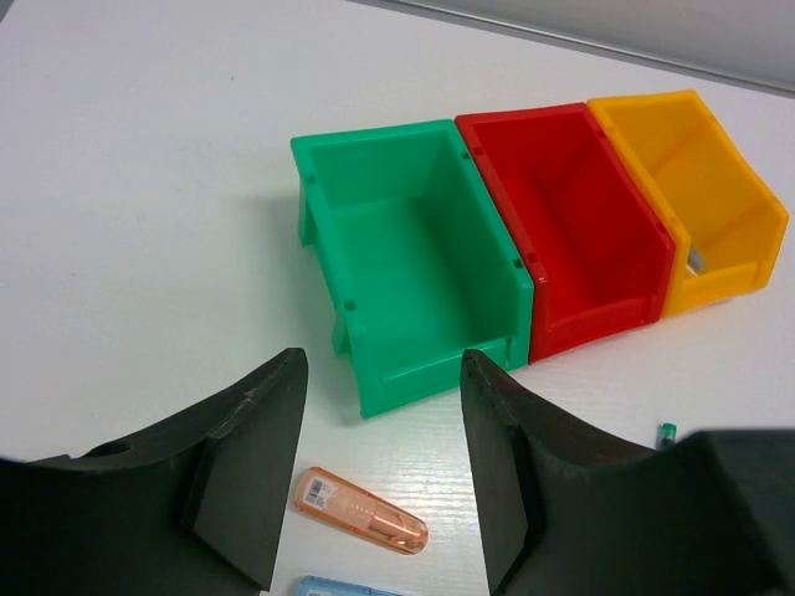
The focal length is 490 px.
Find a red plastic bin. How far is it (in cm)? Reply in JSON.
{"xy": [594, 247], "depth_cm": 39.6}
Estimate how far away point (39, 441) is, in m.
0.283
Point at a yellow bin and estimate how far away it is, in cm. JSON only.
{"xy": [724, 217], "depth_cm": 41.1}
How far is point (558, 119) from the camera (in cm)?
37.8
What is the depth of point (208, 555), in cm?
7.6
